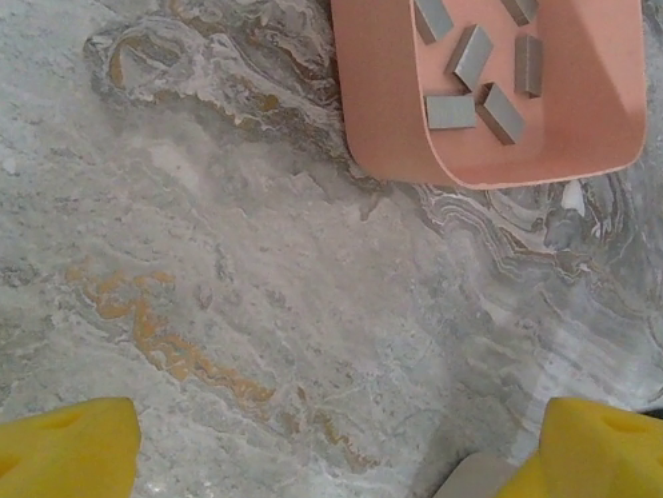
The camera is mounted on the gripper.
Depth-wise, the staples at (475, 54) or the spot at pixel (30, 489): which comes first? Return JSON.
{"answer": "spot at pixel (30, 489)"}
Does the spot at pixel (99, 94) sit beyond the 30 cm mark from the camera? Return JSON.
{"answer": false}
